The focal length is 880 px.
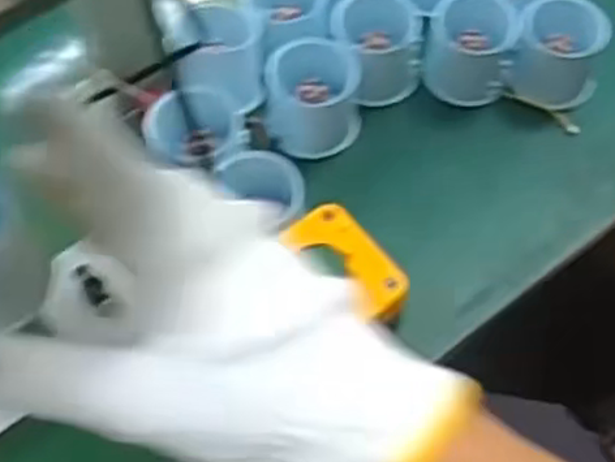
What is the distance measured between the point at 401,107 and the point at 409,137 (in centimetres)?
2.1

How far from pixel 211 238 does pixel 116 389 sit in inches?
2.32

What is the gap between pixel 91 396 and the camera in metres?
0.297

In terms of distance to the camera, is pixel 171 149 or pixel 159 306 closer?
pixel 159 306

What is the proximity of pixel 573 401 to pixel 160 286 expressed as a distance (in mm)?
911

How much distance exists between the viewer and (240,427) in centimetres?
29.3

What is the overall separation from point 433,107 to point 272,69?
4.47 inches

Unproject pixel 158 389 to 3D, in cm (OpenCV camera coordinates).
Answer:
(-4.8, 5.2, 29.5)

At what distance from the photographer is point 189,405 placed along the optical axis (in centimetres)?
29.4

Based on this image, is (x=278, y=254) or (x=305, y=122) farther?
(x=305, y=122)

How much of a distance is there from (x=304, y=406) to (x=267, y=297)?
0.131 feet

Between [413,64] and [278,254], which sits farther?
[413,64]

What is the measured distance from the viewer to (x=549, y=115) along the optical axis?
55.4 cm

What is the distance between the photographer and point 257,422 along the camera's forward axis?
0.293 m

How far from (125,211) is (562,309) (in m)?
0.895

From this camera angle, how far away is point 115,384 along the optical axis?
0.971 feet

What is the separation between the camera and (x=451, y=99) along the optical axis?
56.9 cm

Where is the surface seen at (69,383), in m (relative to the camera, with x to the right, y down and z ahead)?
(-0.077, 0.050, 0.299)

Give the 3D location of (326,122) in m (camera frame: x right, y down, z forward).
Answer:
(0.012, -0.066, 0.540)

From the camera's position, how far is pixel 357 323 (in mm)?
313

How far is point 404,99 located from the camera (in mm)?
572
